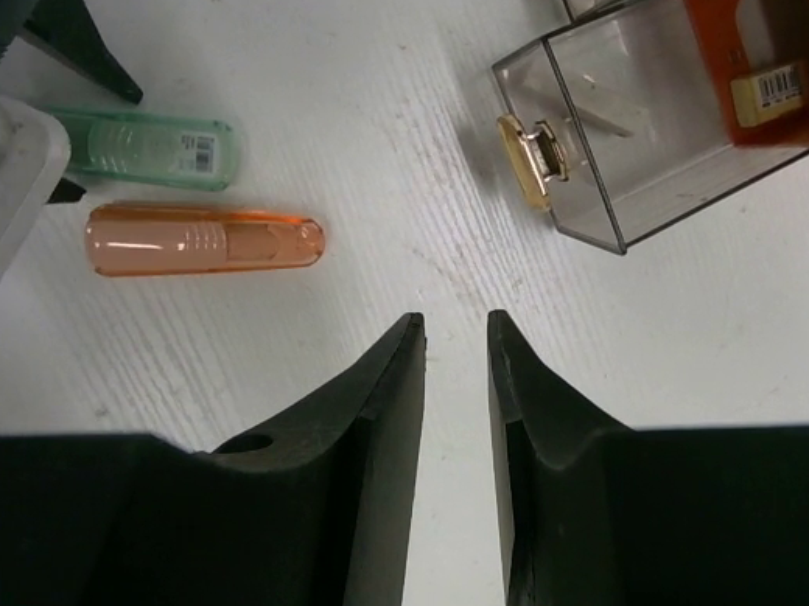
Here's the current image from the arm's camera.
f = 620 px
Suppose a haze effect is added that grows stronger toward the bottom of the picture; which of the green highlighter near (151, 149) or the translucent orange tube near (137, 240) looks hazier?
The translucent orange tube
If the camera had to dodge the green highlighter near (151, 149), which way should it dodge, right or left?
Right
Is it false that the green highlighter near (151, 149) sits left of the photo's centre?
No
